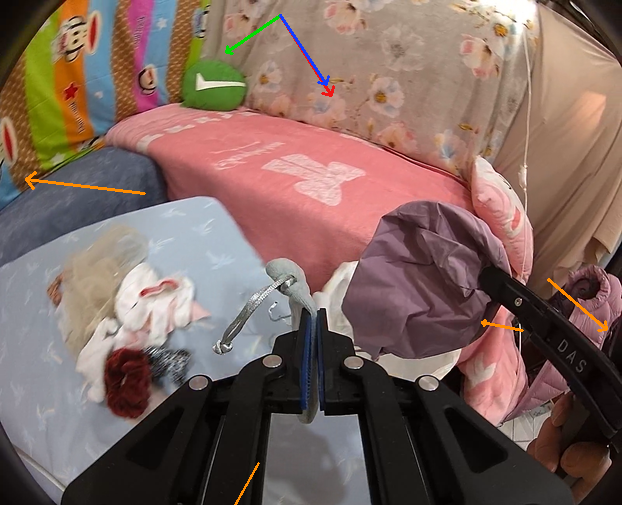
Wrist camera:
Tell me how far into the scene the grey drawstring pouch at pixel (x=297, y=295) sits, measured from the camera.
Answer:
Seen from the camera, the grey drawstring pouch at pixel (x=297, y=295) lies at a depth of 4.7 inches.
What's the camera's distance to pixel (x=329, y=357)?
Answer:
Pixel (x=329, y=357) sits 3.3 inches from the camera.
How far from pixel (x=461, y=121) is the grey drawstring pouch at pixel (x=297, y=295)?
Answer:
As the crow flies, the grey drawstring pouch at pixel (x=297, y=295) to pixel (x=461, y=121) is 40.0 inches.
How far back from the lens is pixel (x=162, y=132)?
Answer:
Pixel (x=162, y=132) lies at roughly 24.7 inches from the camera.
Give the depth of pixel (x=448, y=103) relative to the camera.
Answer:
Along the camera's viewing axis, pixel (x=448, y=103) is 27.6 inches out.
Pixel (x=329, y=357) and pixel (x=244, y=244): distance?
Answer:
Pixel (x=244, y=244) lies at a distance from pixel (x=329, y=357) of about 13.9 inches.
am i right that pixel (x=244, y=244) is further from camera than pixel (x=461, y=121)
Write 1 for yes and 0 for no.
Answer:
0
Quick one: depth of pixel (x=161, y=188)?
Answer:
The camera is separated from pixel (x=161, y=188) by 26.3 inches.
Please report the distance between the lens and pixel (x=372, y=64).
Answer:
Looking through the camera, pixel (x=372, y=64) is about 28.4 inches away.
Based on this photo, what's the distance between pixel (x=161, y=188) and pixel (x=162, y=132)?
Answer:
Pixel (x=161, y=188) and pixel (x=162, y=132) are 8.1 inches apart.
